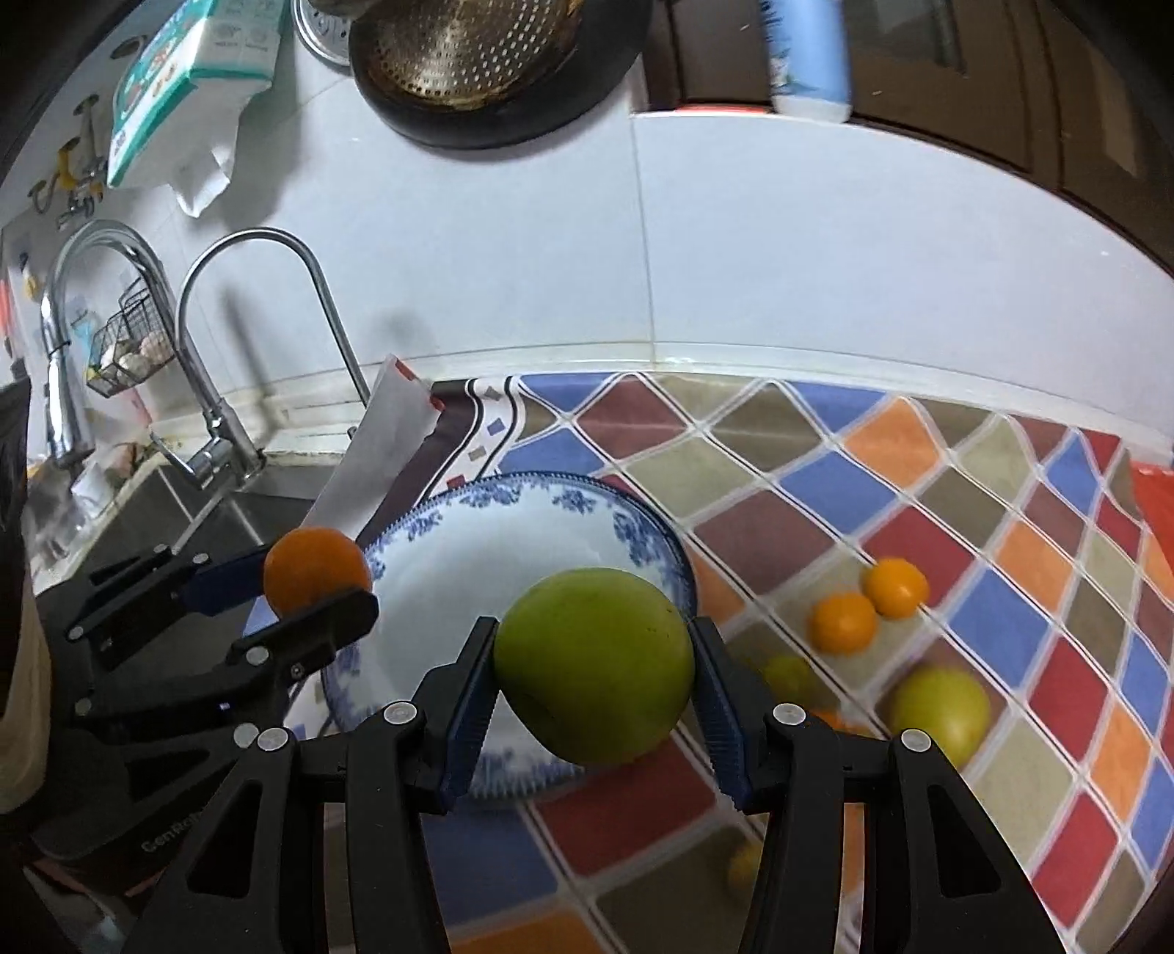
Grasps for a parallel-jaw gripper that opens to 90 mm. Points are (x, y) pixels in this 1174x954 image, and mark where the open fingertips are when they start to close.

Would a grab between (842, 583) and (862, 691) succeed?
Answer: Yes

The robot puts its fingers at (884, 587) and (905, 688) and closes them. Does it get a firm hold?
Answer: No

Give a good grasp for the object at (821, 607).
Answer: [[836, 591], [839, 680]]

